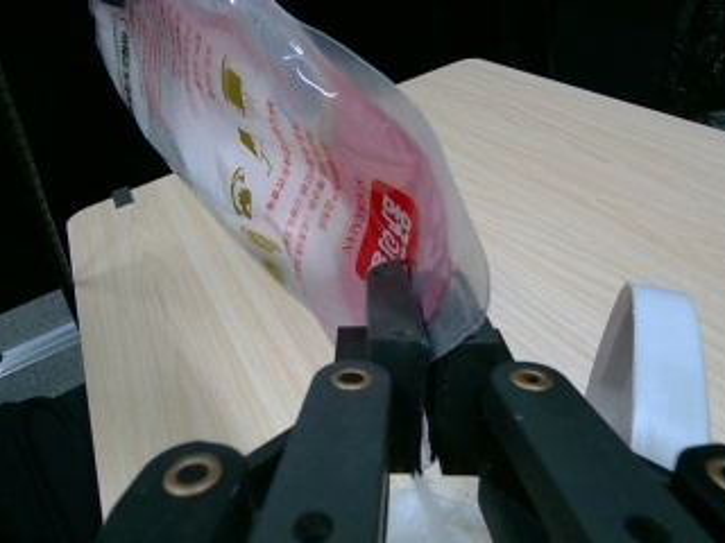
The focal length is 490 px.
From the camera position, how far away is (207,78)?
14.0 cm

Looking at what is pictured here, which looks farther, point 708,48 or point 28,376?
point 708,48

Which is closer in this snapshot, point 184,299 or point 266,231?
point 266,231

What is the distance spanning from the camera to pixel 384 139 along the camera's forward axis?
0.333ft

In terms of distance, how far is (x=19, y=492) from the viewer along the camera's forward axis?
0.383 metres

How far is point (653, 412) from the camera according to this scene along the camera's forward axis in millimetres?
85

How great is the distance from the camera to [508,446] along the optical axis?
65 millimetres

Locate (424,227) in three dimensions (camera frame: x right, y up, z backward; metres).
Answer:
(0.013, 0.009, -0.100)

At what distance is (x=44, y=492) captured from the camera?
0.384 m

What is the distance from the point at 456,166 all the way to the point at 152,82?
0.379 metres

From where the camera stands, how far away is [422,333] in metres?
0.080

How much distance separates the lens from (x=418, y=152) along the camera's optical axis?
0.095 m

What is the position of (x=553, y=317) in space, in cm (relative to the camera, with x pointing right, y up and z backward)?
(13.0, -3.2, -33.3)

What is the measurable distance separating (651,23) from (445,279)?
1.616m

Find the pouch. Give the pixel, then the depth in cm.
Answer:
(320, 193), 13.1 cm

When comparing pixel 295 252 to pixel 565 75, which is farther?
pixel 565 75

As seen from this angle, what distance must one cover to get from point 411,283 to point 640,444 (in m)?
0.049

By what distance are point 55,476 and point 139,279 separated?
0.172m
